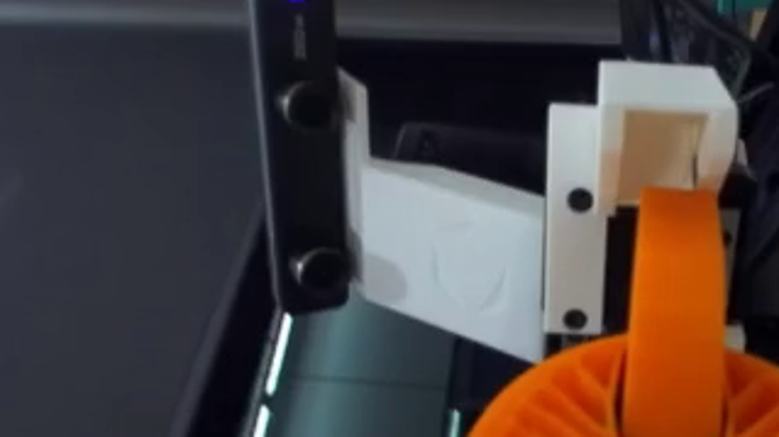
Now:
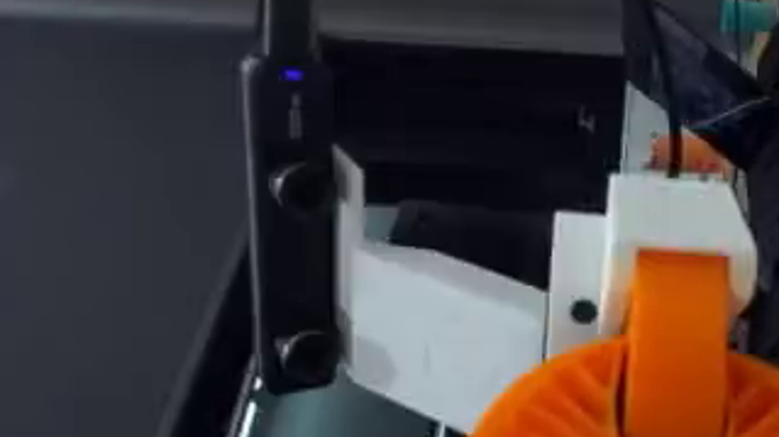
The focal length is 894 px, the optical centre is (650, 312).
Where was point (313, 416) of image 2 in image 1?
[325, 416]
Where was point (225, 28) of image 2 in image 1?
[226, 27]
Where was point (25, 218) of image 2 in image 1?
[35, 224]
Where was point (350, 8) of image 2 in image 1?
[349, 6]
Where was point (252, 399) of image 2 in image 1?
[264, 403]
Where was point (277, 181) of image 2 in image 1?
[284, 101]
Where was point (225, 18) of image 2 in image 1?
[226, 18]
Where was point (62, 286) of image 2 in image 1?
[74, 290]
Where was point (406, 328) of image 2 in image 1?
[410, 240]
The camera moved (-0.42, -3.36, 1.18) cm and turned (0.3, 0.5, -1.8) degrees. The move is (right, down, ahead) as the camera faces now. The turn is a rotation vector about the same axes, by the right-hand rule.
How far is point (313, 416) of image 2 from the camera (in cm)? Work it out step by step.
Match in image 1: (325, 416)
Lens distortion: small
With the camera's turn undone = (325, 416) rotated by (-0.3, -0.5, 1.8) degrees = (313, 411)
Disparity in y = 411 - 416 = -5 px, too small to triangulate
Depth by eye: about 301.1 cm
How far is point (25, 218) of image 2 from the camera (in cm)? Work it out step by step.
Match in image 1: (35, 224)
Lens distortion: small
With the camera's turn undone = (35, 224) rotated by (-0.3, -0.5, 1.8) degrees = (27, 209)
Disparity in y = 209 - 218 = -9 px, too small to triangulate
Depth by eye: about 298.4 cm
